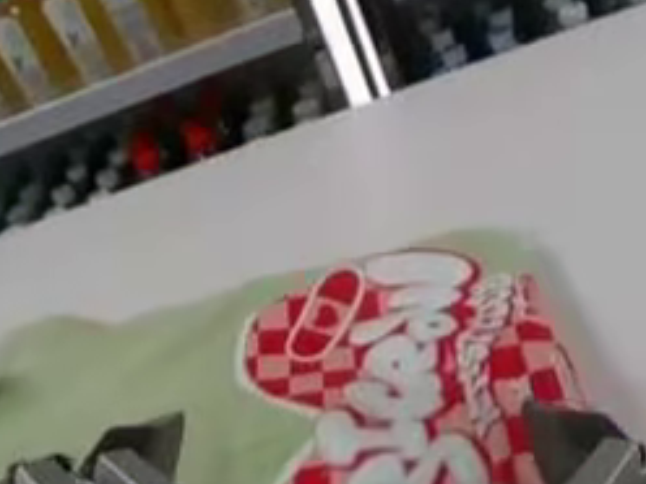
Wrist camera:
Q1. What's the as-the-crow-flies distance from point <550, 266> to point <556, 287> in cm? No need to be exact. Answer in JSON.
A1. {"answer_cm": 1}

Q2. I'd like the distance from the camera to point <535, 230>. Give it in cm. No need to be exact. Answer in JSON.
A2. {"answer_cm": 34}

Q3. Point <136, 313> and point <222, 139>: distance in cm? No need to be exact. Answer in JSON.
A3. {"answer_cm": 74}

Q4. From the camera, how far is point <222, 139> in cm? No need to be exact. Answer in JSON.
A4. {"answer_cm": 112}

